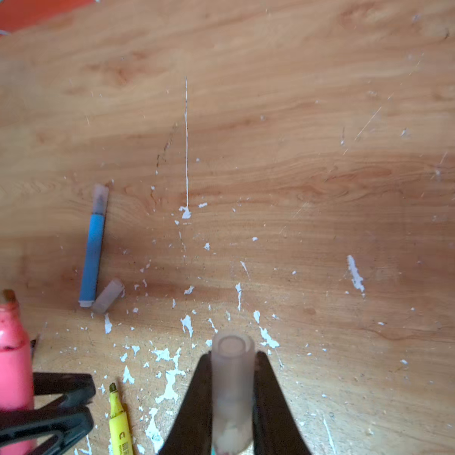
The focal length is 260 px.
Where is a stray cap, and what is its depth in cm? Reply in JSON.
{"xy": [107, 296], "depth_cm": 27.7}
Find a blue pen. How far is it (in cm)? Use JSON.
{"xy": [94, 256], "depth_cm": 29.5}
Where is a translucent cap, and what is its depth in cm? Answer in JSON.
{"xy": [232, 382], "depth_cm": 8.2}
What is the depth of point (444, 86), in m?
0.228
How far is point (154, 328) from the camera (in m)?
0.259
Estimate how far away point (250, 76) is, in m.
0.300
